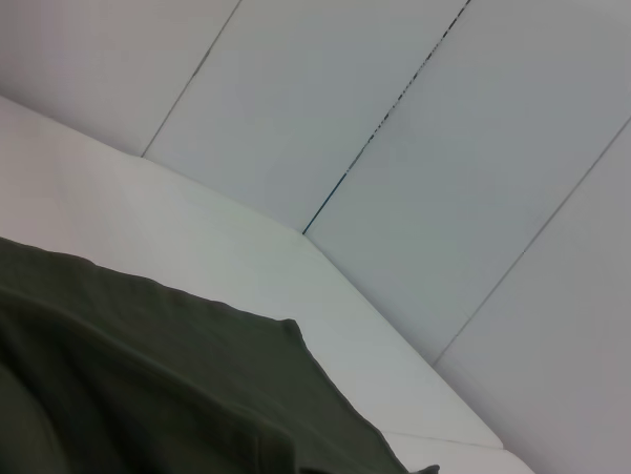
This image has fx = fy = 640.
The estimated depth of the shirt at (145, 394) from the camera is 0.440 metres.
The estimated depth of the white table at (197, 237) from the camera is 0.847 metres.
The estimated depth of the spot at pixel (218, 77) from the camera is 1.012 metres.
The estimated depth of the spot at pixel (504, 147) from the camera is 1.090 metres.
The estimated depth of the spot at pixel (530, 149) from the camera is 1.062 metres.
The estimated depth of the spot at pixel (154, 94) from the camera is 0.968 metres.
